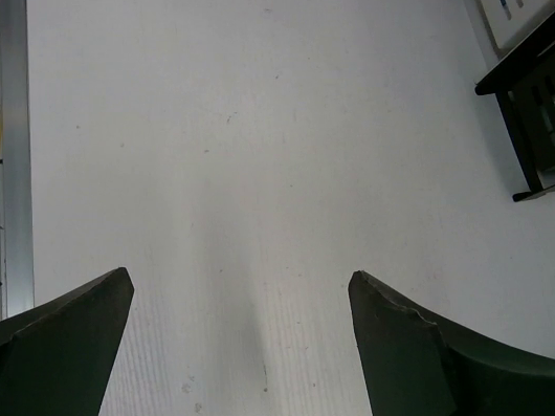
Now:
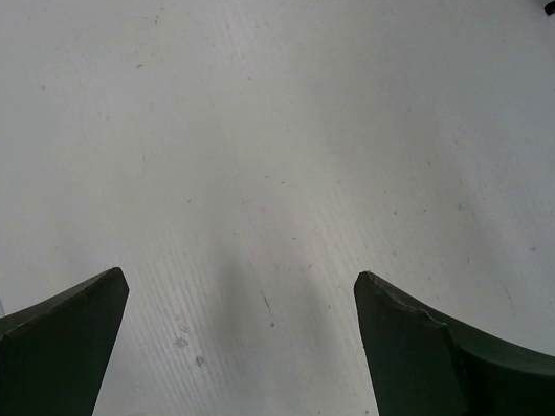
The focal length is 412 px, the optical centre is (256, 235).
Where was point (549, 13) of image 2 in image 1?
[515, 200]
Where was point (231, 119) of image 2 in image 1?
[270, 214]
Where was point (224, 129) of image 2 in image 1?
[263, 220]
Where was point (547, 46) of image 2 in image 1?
[510, 224]
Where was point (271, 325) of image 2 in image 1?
[265, 390]
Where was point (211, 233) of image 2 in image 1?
[233, 301]
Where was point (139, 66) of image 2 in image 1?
[207, 151]
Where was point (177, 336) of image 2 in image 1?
[184, 382]
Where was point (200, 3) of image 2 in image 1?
[266, 117]
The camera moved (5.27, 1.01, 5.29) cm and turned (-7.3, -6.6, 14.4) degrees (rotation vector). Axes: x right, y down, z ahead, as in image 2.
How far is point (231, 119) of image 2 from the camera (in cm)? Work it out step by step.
Match in image 1: (270, 214)
Lens distortion: small
With the camera's turn undone = (270, 214) rotated by (7.3, 6.6, -14.4) degrees = (306, 152)
Shift in x = 306 - 231 = 75 px
Pixels from centre = 306 - 256 = 50 px
Depth = (focal length · move right - pixels from centre · move ahead) / shift = (412 · 5.27 - 50 · 5.29) / 75 = (2171.24 - 264.5) / 75 = 1906.74 / 75 = 25.4 cm
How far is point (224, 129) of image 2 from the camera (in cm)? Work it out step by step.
Match in image 1: (263, 220)
Lens distortion: small
With the camera's turn undone = (263, 220) rotated by (7.3, 6.6, -14.4) degrees = (300, 160)
Shift in x = 300 - 224 = 76 px
Pixels from centre = 300 - 256 = 44 px
Depth = (focal length · move right - pixels from centre · move ahead) / shift = (412 · 5.27 - 44 · 5.29) / 76 = (2171.24 - 232.76) / 76 = 1938.48 / 76 = 25.5 cm
